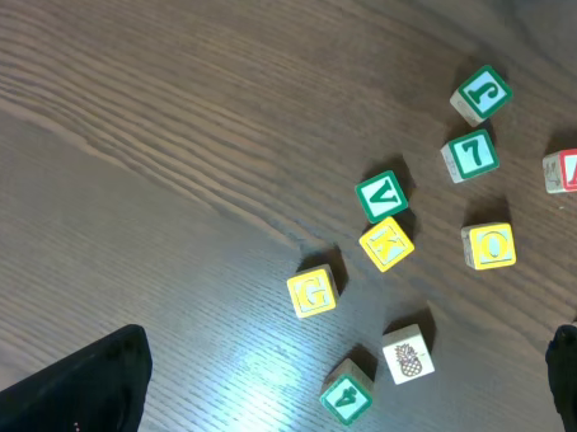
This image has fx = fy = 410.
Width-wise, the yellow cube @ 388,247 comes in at 3 cm.
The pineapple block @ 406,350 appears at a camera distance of 30 cm.
